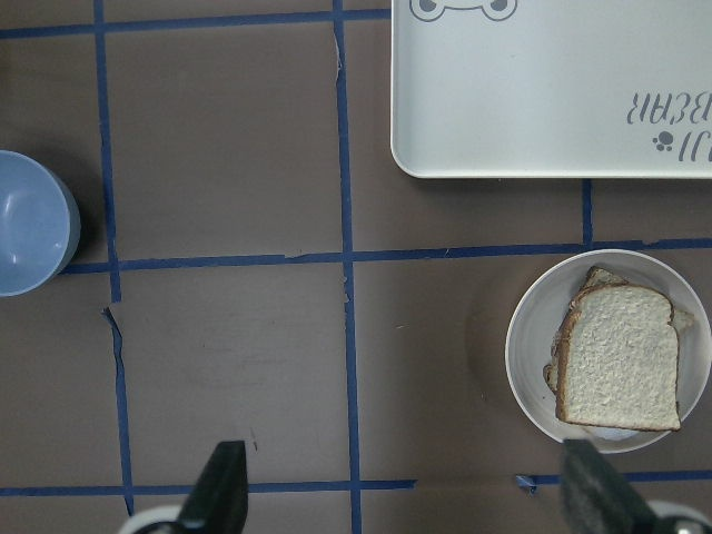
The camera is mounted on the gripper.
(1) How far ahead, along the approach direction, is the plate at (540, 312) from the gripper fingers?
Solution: ~35.5 cm
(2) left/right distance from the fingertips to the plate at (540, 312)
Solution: Right by 16.5 cm
